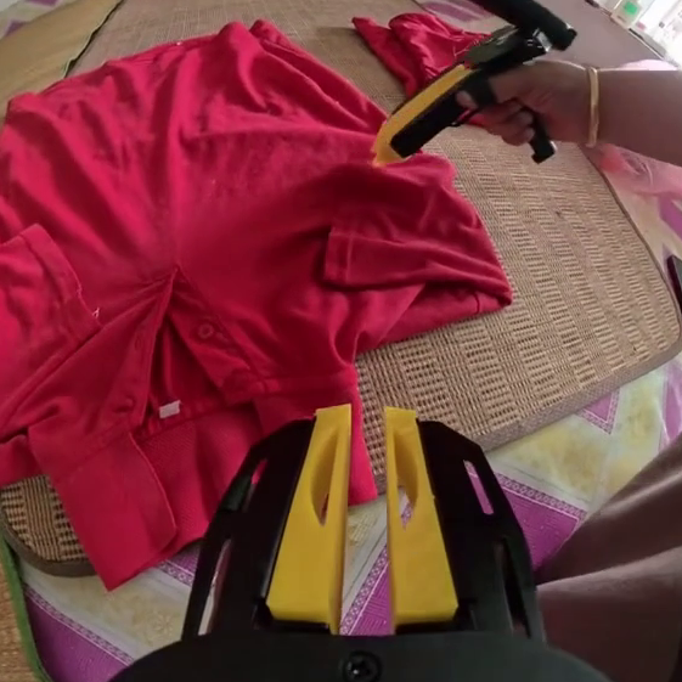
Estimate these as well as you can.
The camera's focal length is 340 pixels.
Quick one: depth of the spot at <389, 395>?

25.6cm

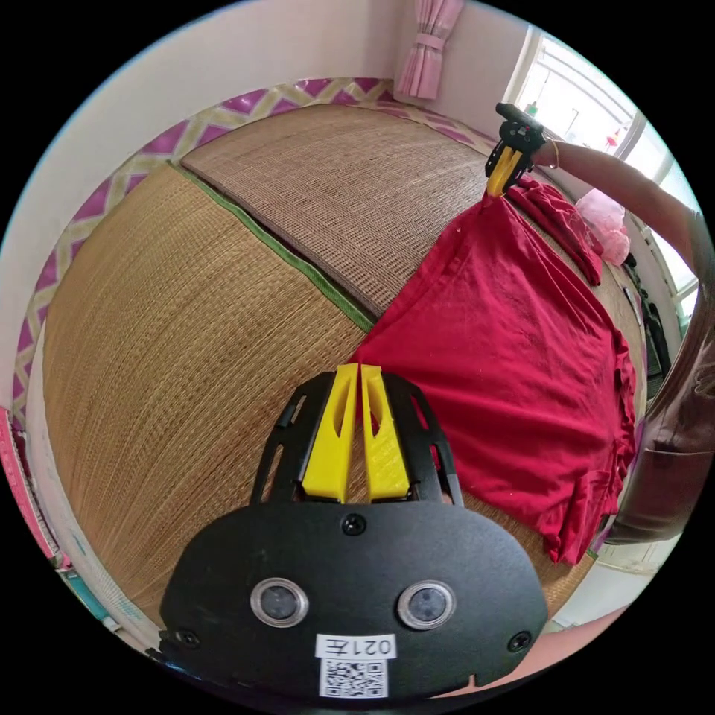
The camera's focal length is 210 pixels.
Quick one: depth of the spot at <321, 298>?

21.4cm

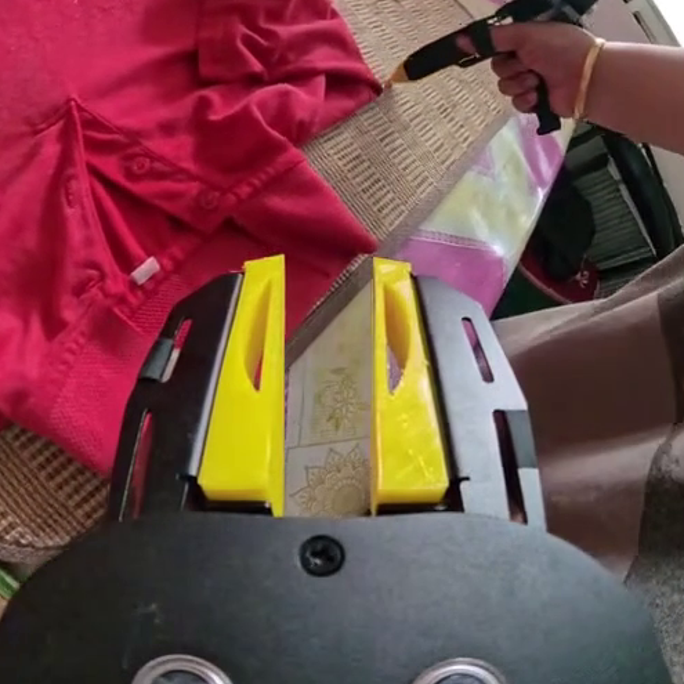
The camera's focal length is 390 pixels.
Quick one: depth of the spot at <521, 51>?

23.7cm

